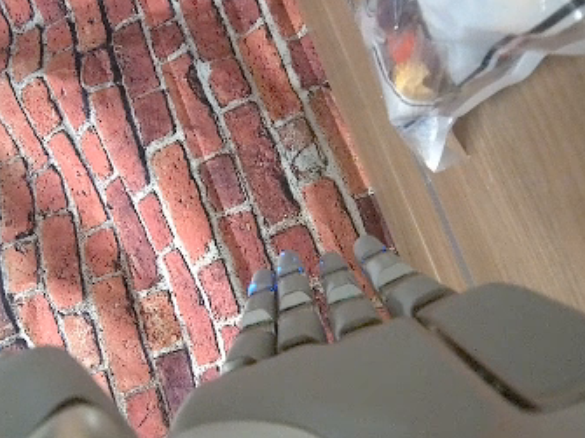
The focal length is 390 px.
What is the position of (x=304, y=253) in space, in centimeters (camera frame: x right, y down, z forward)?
(1.5, 5.0, 59.0)

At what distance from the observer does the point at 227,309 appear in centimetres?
56.8

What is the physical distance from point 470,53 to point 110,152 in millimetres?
610

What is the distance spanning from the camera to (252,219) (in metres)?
0.596

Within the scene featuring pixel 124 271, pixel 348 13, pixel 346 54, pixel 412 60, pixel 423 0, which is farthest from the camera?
pixel 124 271

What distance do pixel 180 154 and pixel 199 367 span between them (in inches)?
12.58

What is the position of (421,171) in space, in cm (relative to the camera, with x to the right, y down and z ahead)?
(11.0, -3.7, 36.8)

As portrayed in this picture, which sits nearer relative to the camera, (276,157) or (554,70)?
(554,70)

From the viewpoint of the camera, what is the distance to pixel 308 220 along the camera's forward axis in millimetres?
604

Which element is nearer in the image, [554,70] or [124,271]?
[554,70]

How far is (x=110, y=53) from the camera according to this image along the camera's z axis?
2.273 feet

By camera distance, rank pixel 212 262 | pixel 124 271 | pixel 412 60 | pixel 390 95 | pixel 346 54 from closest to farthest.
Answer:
1. pixel 412 60
2. pixel 390 95
3. pixel 346 54
4. pixel 212 262
5. pixel 124 271

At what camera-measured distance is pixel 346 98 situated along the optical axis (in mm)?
556

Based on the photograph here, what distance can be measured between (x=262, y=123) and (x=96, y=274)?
367mm

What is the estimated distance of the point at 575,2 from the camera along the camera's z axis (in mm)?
113

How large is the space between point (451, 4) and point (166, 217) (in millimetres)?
525

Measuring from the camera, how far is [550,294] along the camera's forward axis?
0.766ft

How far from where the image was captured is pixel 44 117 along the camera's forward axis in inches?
26.63

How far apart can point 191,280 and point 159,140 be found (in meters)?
0.218

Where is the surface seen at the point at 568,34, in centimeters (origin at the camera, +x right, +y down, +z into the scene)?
(7.2, -4.4, 12.0)

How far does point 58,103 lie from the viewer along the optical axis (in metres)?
0.669

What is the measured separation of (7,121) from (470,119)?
81.2 cm

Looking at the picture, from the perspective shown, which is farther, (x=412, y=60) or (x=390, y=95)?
(x=390, y=95)
